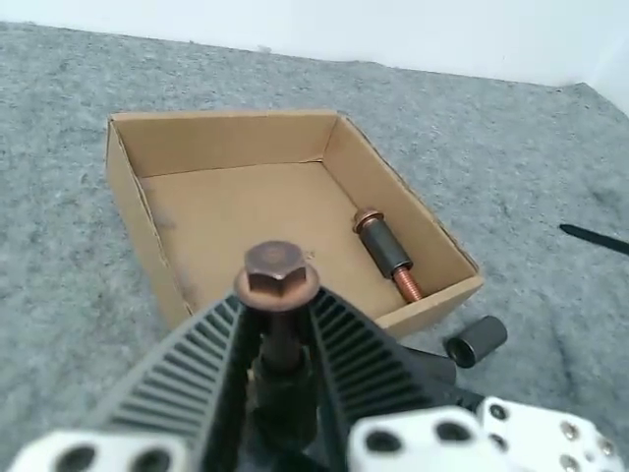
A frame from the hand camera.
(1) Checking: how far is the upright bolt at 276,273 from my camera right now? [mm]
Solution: About 101 millimetres.
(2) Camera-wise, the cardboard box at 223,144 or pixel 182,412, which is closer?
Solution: Pixel 182,412.
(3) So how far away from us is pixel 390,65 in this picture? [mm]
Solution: About 509 millimetres.
